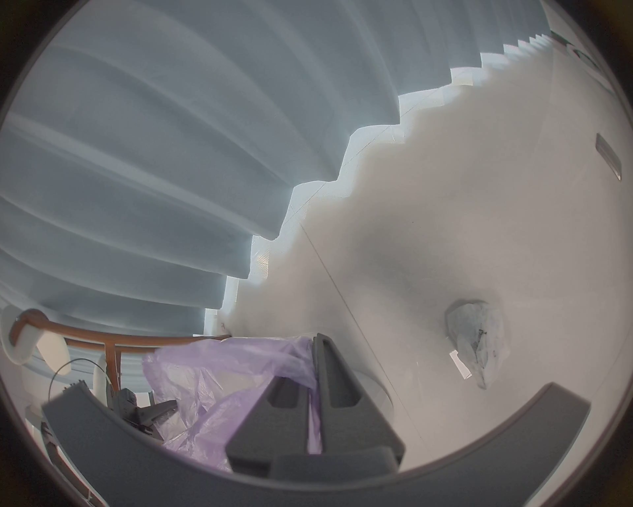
distance from camera to point (368, 117): 13.1 inches.
point (297, 326) range from camera: 14.6 inches.
range point (297, 326) to point (313, 143): 15.4 inches.
point (344, 225)/point (248, 257) closer to camera: Point (344, 225).
range point (411, 146) to point (344, 225): 9.1 inches.
distance camera to point (411, 146): 11.7 inches.
